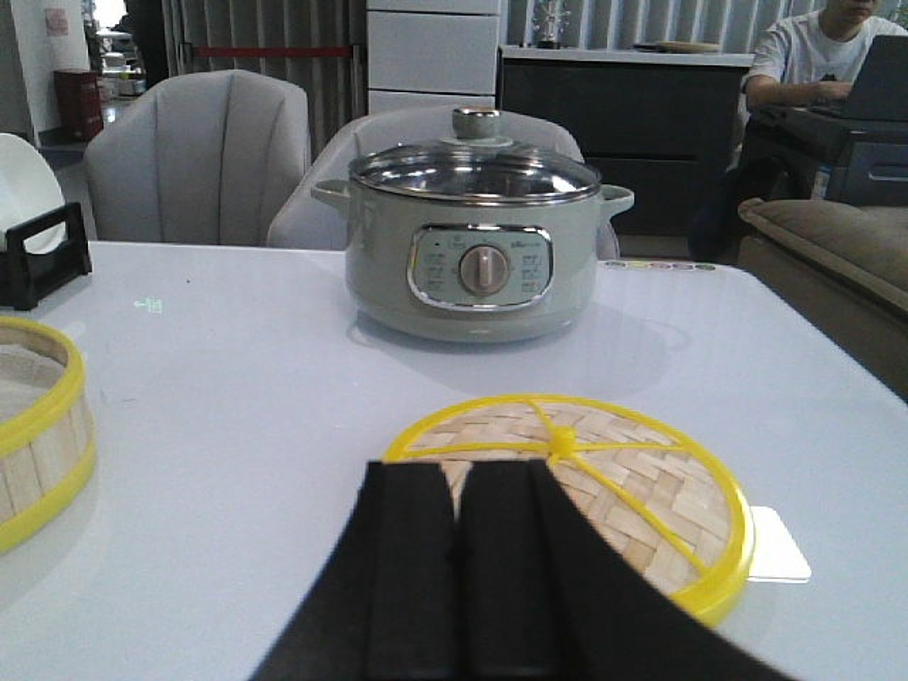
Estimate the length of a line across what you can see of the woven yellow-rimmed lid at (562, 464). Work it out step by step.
Real size ≈ 20.9 cm
Opposite edges: (448, 408), (751, 556)
Size in the image = √((751 − 448)² + (556 − 408)²) = 337 px
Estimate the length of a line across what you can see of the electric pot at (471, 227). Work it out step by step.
Real size ≈ 25.0 cm
Opposite edges: (350, 164), (584, 303)
Size in the image = √((584 − 350)² + (303 − 164)²) = 272 px
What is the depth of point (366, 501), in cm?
10.1
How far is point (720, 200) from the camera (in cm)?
237.0
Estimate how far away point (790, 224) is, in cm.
152.9
